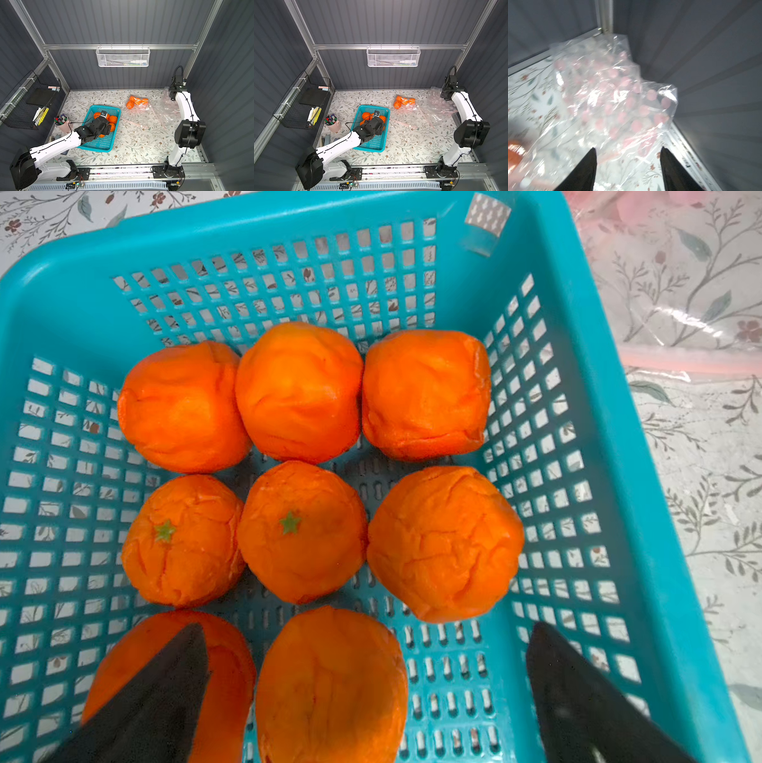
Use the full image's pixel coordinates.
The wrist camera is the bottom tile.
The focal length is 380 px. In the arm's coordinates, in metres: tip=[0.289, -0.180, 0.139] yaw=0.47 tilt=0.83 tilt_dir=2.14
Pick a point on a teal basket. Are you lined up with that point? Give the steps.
Teal basket: pixel (269, 201)
Going straight down, the gripper lands at: (388, 606)
Error right in the picture ~ -0.044 m
Error up in the picture ~ 0.161 m
Picture right, in the arm's axes = (cos(yaw), sin(yaw)) = (cos(0.47), sin(0.47)) = (0.892, 0.453)
Picture up, in the arm's axes = (-sin(yaw), cos(yaw)) = (-0.453, 0.892)
Move = error right * picture right + error up * picture up = -0.044 * (0.892, 0.453) + 0.161 * (-0.453, 0.892) = (-0.112, 0.124) m
Target = tip + move = (0.289, -0.180) + (-0.112, 0.124) = (0.177, -0.056) m
Distance to move = sqrt((-0.112)**2 + 0.124**2) = 0.167 m
Lined up (within 0.02 m)? 0.167 >= 0.02, so no
